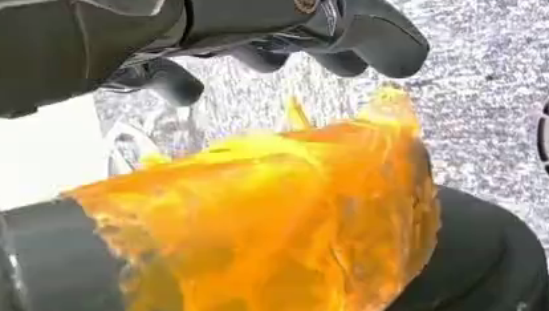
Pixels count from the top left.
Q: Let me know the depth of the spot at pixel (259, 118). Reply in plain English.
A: In camera coordinates, the spot at pixel (259, 118) has a depth of 31.0 inches.
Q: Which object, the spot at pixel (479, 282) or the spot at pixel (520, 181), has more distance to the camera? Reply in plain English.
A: Of the spot at pixel (479, 282) and the spot at pixel (520, 181), the one sitting further away is the spot at pixel (520, 181).
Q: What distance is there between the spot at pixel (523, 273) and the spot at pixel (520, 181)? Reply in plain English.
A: The spot at pixel (523, 273) and the spot at pixel (520, 181) are 20.9 inches apart.
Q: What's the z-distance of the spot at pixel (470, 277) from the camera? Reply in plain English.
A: In this image, the depth of the spot at pixel (470, 277) is roughly 3.7 inches.
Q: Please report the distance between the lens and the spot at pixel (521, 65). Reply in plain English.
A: In this image, the depth of the spot at pixel (521, 65) is roughly 21.9 inches.
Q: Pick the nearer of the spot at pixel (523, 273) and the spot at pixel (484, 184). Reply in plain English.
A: Between the spot at pixel (523, 273) and the spot at pixel (484, 184), the one that comes first in depth is the spot at pixel (523, 273).
